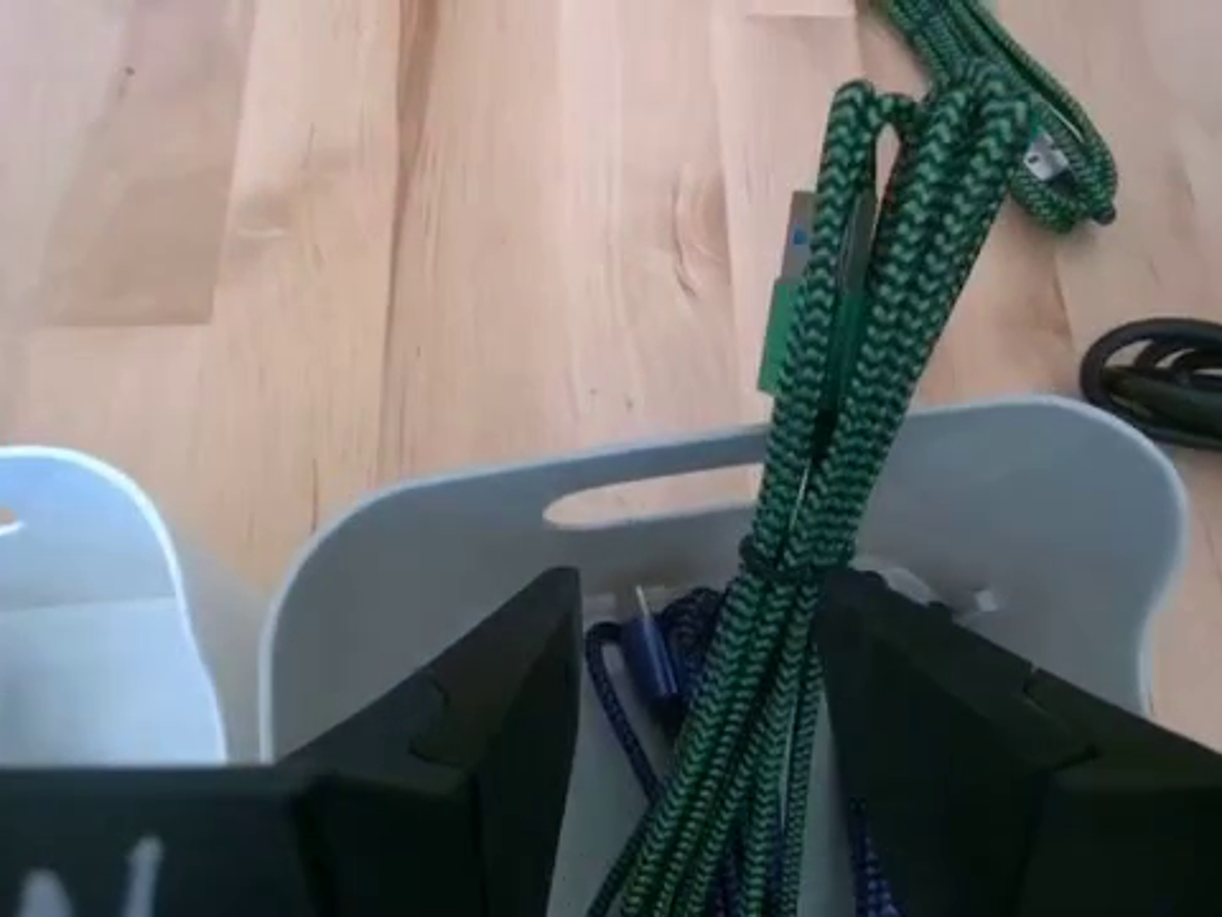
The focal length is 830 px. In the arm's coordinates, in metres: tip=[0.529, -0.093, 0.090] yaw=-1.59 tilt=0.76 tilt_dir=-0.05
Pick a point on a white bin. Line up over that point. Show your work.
White bin: pixel (59, 597)
Going straight down, the gripper lands at: (668, 690)
Gap right in the picture: about -0.133 m
Gap up in the picture: about 0.019 m
Picture right, in the arm's axes = (cos(yaw), sin(yaw)) = (cos(-1.59), sin(-1.59)) = (-0.019, -1.000)
Picture up, in the arm's axes = (-sin(yaw), cos(yaw)) = (1.000, -0.019)
Move = gap right * picture right + gap up * picture up = -0.133 * (-0.019, -1.000) + 0.019 * (1.000, -0.019) = (0.022, 0.133) m
Goal = tip + move = (0.529, -0.093) + (0.022, 0.133) = (0.551, 0.040) m
Distance to move = sqrt(0.022^2 + 0.133^2) = 0.135 m
Lined up before the move (within 0.02 m)? 0.135 >= 0.02, so no
